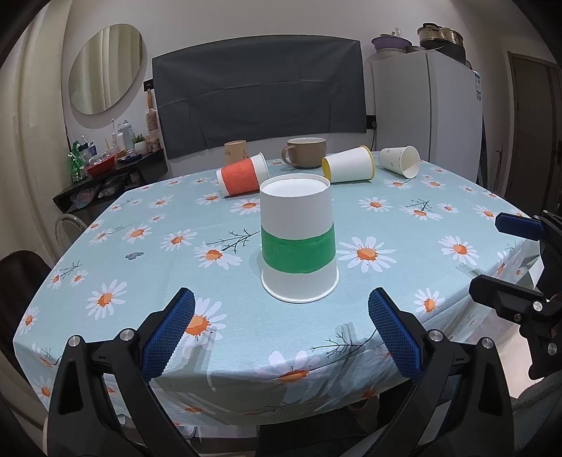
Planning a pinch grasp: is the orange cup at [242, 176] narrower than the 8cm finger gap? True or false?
True.
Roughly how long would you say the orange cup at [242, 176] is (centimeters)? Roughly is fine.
9cm.
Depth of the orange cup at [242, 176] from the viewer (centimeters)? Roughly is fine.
37cm.
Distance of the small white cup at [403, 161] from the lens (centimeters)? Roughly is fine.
41cm.
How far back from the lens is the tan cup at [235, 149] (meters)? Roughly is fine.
0.46m.
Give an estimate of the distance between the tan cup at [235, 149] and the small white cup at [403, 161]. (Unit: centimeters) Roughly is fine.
38cm.
